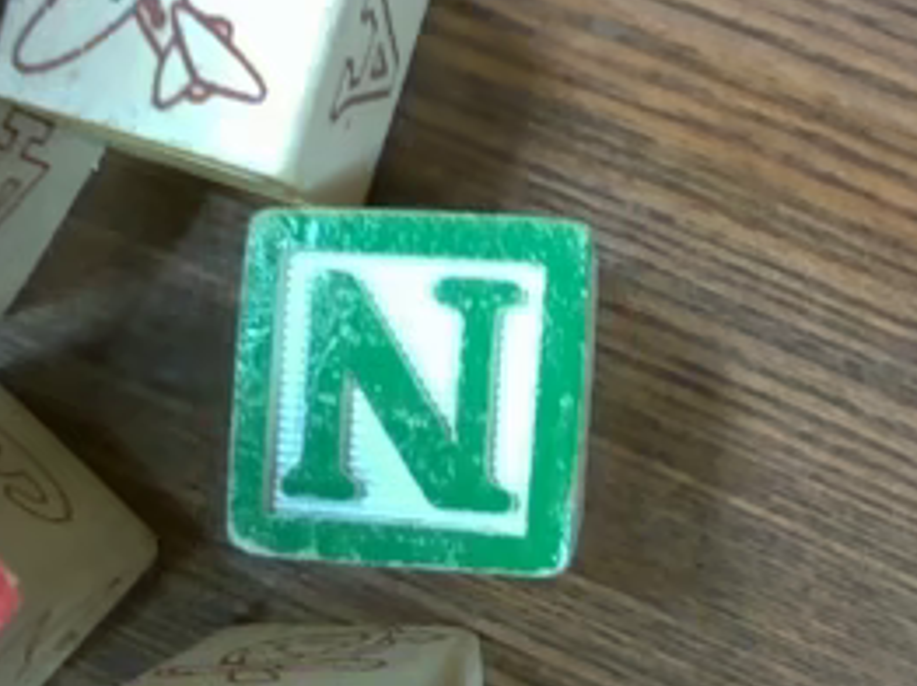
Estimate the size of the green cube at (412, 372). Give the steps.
True size: about 3.0 cm
Endpoints: (402, 566), (422, 213)
Size in the image = sqrt((422 - 402)^2 + (566 - 213)^2) = 354 px
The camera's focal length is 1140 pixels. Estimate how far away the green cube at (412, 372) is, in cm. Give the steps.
Depth = focal length * true size / size in the image = 1140 * 3.0 / 354 = 9.7 cm
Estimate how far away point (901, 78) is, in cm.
12.1
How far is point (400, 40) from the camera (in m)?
0.12
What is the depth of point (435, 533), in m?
0.10
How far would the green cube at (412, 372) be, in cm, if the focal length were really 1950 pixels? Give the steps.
Depth = focal length * true size / size in the image = 1950 * 3.0 / 354 = 16.5 cm
